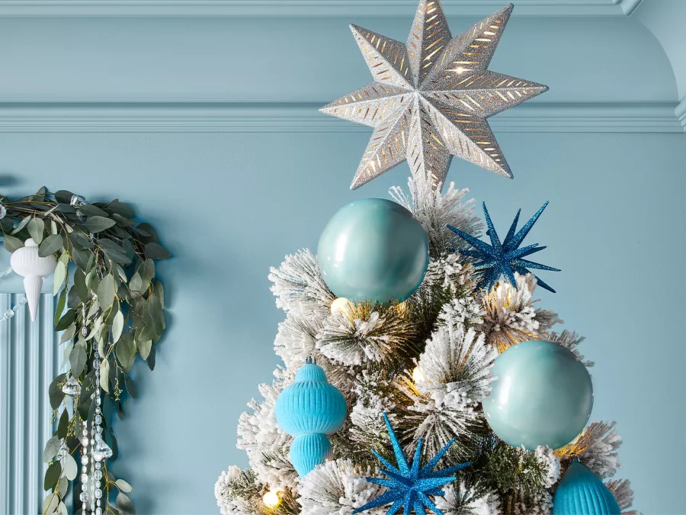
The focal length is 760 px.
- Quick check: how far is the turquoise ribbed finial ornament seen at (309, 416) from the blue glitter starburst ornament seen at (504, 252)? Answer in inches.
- About 11.6 inches
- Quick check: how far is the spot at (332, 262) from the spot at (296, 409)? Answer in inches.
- About 6.3 inches
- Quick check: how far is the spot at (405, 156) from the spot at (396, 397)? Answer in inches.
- About 13.1 inches
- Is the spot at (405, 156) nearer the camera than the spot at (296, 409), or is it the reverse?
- The spot at (296, 409)
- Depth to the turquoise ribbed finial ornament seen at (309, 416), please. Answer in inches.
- About 31.6 inches
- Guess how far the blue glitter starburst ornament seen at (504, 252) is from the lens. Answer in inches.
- About 34.4 inches
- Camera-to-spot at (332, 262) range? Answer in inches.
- About 31.7 inches
